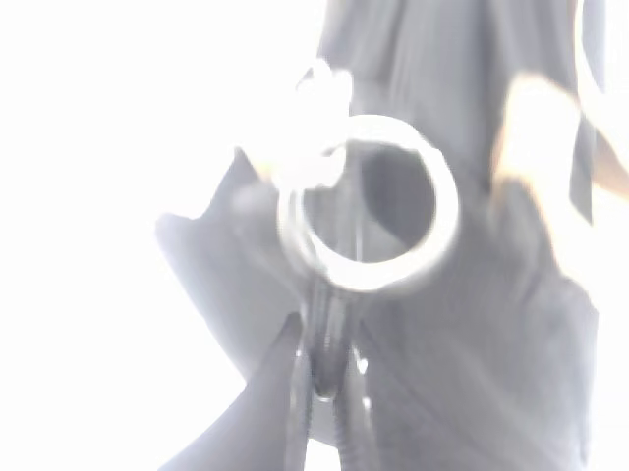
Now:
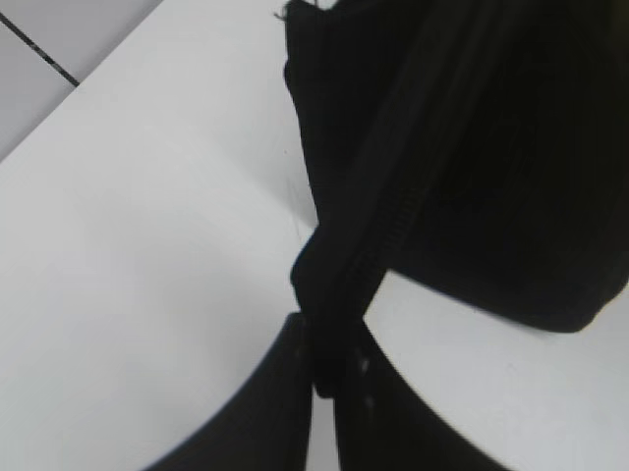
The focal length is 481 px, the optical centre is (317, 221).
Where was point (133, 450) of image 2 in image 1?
out of view
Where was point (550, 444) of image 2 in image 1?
out of view
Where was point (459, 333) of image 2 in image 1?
out of view
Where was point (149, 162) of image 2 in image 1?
out of view
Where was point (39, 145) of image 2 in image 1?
out of view
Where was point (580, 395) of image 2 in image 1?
out of view
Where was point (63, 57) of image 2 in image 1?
out of view
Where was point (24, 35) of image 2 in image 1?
out of view
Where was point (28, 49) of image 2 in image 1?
out of view
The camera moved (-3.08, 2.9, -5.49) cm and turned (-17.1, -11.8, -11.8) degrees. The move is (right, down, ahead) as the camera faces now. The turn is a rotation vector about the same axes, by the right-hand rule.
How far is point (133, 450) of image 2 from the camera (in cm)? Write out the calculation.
Match in image 1: out of view, so can't triangulate
Depth by eye: about 27.1 cm
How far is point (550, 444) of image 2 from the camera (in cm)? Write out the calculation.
Match in image 1: out of view, so can't triangulate
Depth by eye: about 22.1 cm
